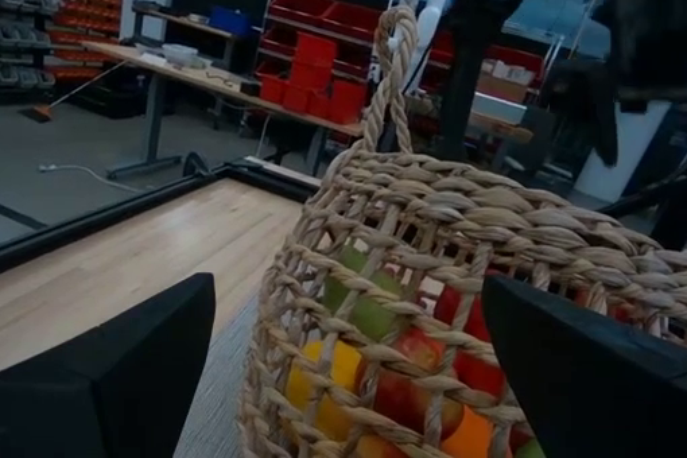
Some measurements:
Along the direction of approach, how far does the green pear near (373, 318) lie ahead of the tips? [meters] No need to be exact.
0.07 m ahead.
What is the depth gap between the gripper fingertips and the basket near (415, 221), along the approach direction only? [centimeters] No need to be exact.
Looks like 9 cm.
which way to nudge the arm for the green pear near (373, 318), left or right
Right, I think.
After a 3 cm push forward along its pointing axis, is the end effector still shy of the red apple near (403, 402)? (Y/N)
Y
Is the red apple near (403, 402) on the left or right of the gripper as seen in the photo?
Confirmed: right.
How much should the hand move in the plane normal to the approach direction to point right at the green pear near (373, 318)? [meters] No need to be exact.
It's 0.01 m to the right and 0.05 m down.
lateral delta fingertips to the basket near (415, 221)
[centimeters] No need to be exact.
Best guess: 3 cm to the right.
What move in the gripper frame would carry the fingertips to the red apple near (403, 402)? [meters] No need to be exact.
Measured from the fingertips in the gripper's own frame, the red apple near (403, 402) lies 0.02 m to the right, 0.07 m down and 0.04 m forward.
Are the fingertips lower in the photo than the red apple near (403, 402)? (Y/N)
N.
